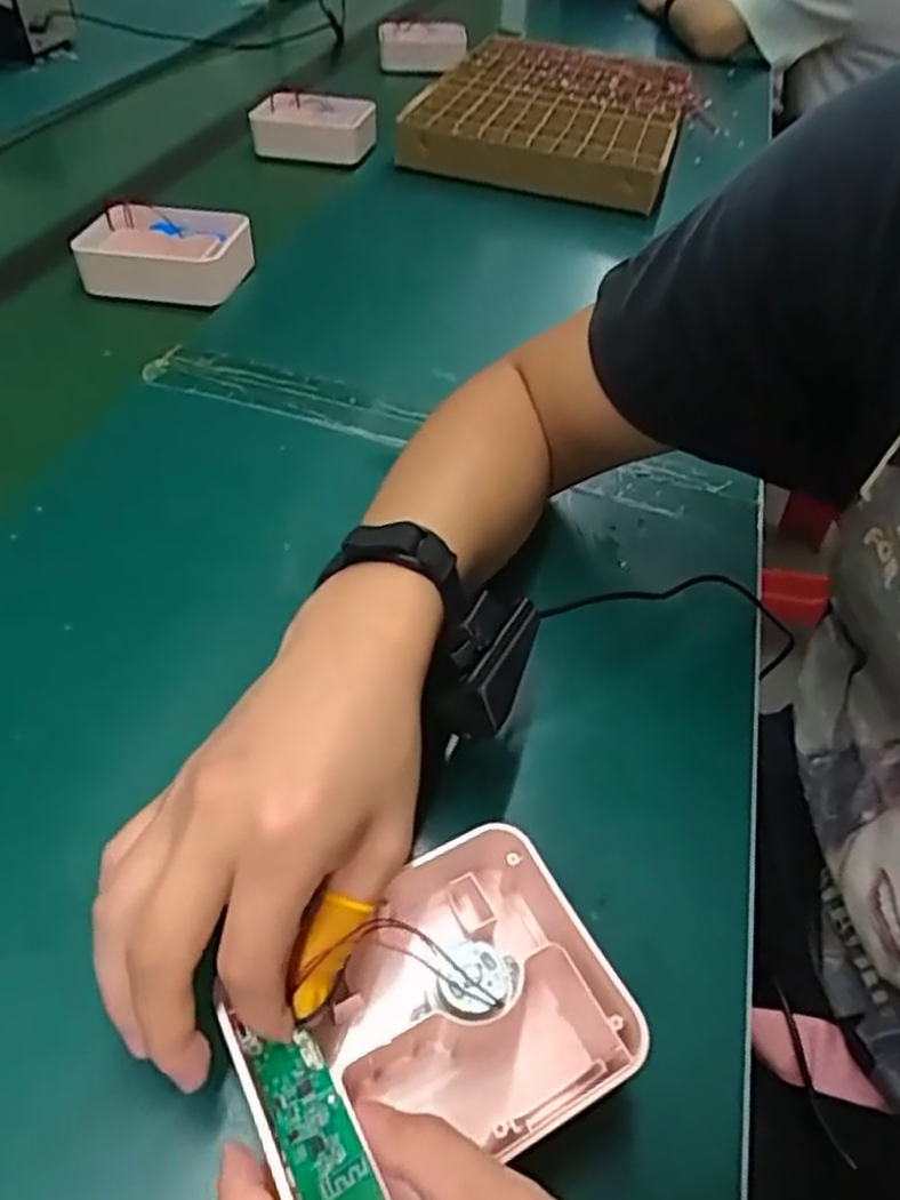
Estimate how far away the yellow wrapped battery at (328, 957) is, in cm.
27.1
